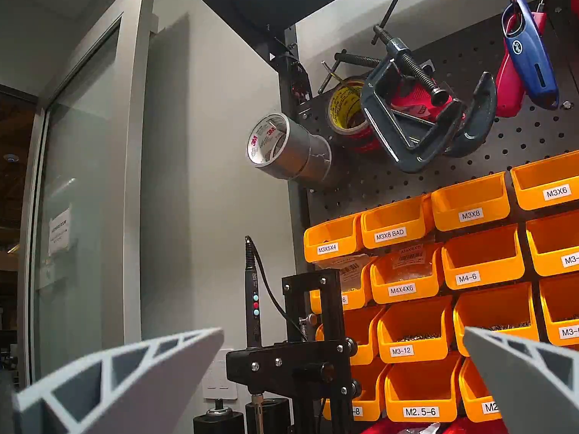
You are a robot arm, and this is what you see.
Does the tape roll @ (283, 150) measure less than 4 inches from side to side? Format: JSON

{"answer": true}

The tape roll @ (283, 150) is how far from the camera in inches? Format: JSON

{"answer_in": 20.2}

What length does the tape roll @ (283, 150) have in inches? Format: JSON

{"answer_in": 6.3}

